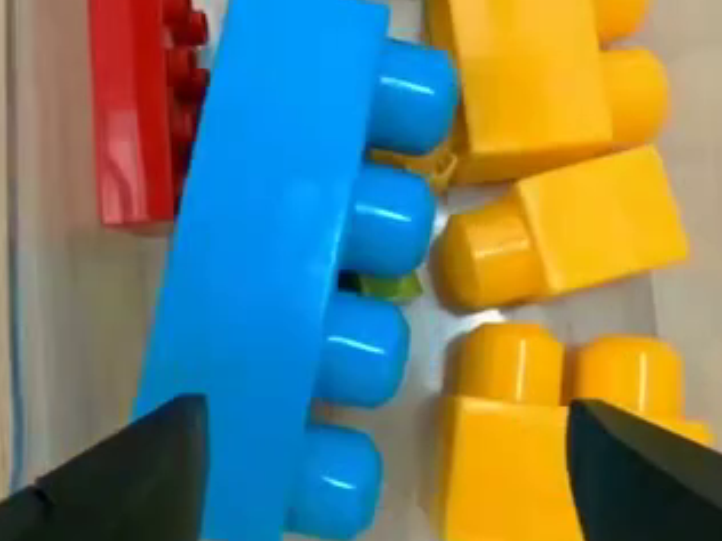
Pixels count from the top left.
distance from camera to the big blue brick at pixel (277, 263) (cm)	16.6
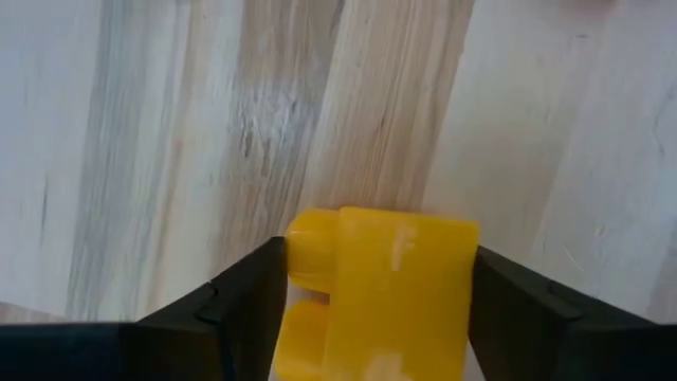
distance from camera to the yellow brick at pixel (397, 286) (cm)	9.0
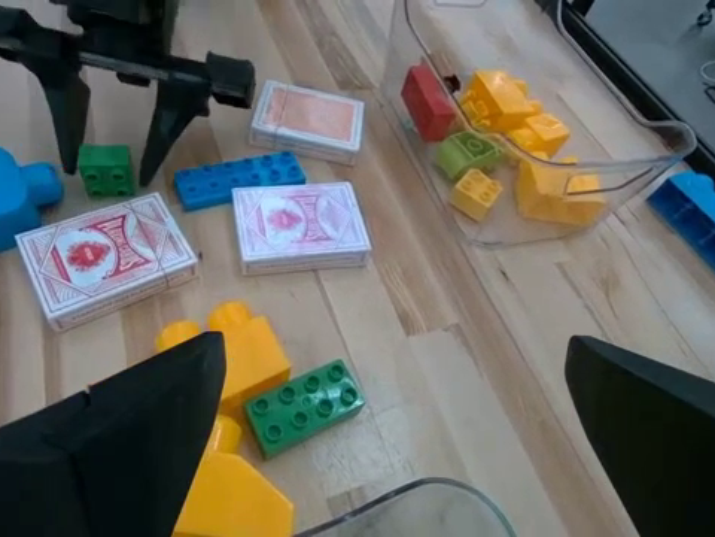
distance from camera to pixel (464, 467) (cm)	29.7
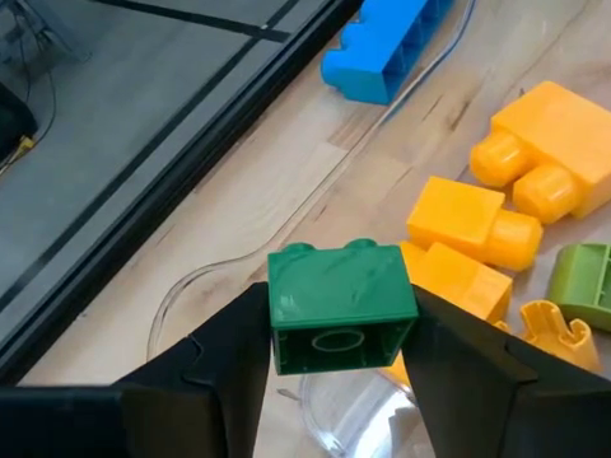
distance from camera to the small green plastic brick at pixel (339, 303) (cm)	8.8
